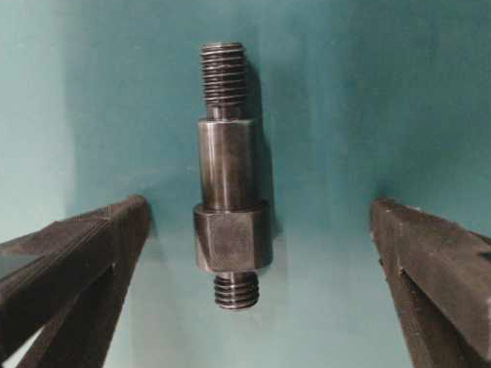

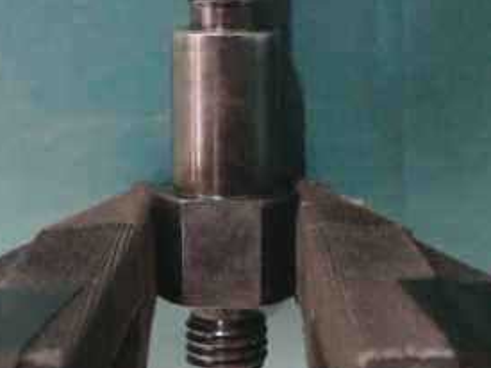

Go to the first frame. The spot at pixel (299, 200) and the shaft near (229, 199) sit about 0.9 in from each other.
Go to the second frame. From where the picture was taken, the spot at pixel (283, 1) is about 6.0 in away.
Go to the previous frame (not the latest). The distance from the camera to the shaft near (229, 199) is 5.7 in.
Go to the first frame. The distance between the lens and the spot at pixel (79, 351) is 4.8 in.
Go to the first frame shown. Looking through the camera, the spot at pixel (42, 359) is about 4.5 in away.
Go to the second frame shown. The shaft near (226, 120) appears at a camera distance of 6.1 in.
